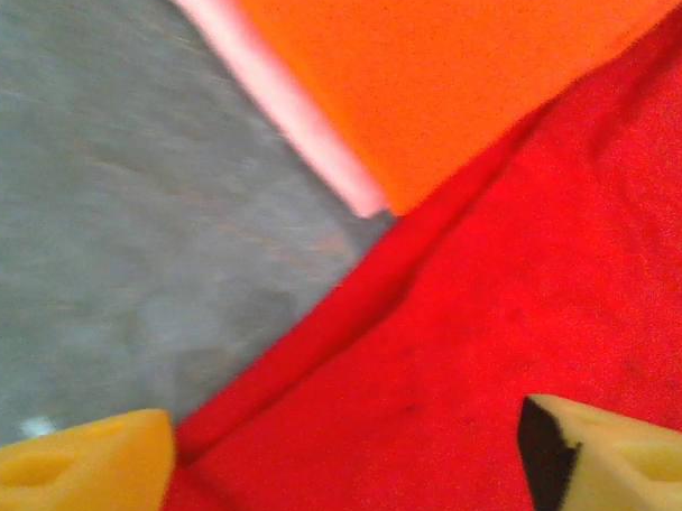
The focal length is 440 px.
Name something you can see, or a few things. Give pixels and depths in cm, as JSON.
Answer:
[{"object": "pale pink t-shirt", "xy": [282, 99], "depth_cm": 17.3}]

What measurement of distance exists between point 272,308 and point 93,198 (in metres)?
0.08

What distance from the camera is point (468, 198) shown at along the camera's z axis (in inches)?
7.94

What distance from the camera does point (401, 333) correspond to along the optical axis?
0.615 feet

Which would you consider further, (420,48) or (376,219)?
(376,219)

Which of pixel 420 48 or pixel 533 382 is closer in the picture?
pixel 420 48

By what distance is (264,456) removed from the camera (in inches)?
6.71

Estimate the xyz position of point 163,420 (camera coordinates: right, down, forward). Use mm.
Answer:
(-37, 35, 91)

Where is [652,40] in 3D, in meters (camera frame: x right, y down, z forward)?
(0.161, -0.111, 0.228)

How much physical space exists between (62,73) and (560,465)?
0.21 m

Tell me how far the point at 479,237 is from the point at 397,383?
75mm

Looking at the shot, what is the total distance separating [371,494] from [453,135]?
0.14 metres

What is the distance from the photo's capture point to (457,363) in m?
0.19

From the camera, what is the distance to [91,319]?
0.17m

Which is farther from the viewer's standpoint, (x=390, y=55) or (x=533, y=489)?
(x=390, y=55)

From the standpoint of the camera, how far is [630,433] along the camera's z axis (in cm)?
7.2

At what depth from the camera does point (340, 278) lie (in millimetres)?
187

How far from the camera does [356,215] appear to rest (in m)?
0.19
